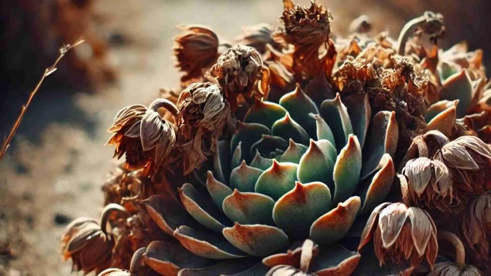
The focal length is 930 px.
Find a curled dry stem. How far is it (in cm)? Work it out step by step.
Pixel: (423, 23)
Opposite edges: (397, 42), (442, 15)
Apparent size = √((442 - 397)² + (42 - 15)²) = 52 px
Actual size ≈ 2.2 cm
Distance = focal length × actual size / apparent size = 930 × 2.2 / 52 = 39.3 cm
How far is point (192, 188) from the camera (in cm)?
34.6
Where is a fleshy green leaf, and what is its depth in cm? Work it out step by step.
Pixel: (207, 244)
Opposite edges: (174, 233), (244, 256)
Apparent size = √((244 - 174)² + (256 - 233)²) = 74 px
Actual size ≈ 2.6 cm
Distance = focal length × actual size / apparent size = 930 × 2.6 / 74 = 32.7 cm
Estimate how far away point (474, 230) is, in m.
0.33
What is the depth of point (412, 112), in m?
0.35
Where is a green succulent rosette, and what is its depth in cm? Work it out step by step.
Pixel: (281, 187)
Opposite edges: (147, 262), (395, 124)
Apparent size = √((395 - 147)² + (262 - 124)²) = 284 px
Actual size ≈ 10.2 cm
Distance = focal length × actual size / apparent size = 930 × 10.2 / 284 = 33.4 cm
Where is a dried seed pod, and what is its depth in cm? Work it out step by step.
Pixel: (200, 123)
Opposite edges: (189, 173), (208, 82)
Apparent size = √((208 - 189)² + (173 - 82)²) = 93 px
Actual size ≈ 3.3 cm
Distance = focal length × actual size / apparent size = 930 × 3.3 / 93 = 33.0 cm
